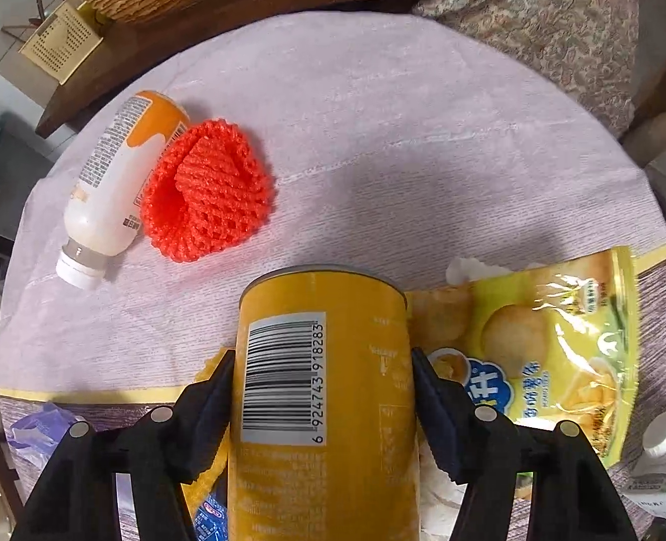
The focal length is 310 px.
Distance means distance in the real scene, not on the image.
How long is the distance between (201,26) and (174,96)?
178 mm

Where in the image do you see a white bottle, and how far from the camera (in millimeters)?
(118, 188), 152 millimeters

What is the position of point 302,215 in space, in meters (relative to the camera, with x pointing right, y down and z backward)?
(-0.017, -0.031, -0.173)

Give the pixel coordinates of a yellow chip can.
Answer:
[323, 414]

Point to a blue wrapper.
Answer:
(207, 535)

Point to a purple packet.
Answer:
[42, 424]

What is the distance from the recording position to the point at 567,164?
152 mm

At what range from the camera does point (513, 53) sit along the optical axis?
0.33 metres

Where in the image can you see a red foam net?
(203, 199)

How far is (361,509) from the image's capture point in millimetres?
67

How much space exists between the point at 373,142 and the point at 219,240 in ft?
0.35

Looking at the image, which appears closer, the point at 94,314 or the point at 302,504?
the point at 302,504

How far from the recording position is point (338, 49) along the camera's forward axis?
0.651 feet

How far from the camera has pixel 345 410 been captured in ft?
0.26

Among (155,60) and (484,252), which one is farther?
(155,60)

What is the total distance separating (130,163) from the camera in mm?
151

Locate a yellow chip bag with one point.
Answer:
[554, 354]

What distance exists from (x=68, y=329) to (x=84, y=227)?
0.11m

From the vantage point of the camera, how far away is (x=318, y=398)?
0.08 m

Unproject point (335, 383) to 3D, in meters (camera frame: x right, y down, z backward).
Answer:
(0.001, 0.032, -0.083)

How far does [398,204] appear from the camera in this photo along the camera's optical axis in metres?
0.17

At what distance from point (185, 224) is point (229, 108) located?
11.0 cm
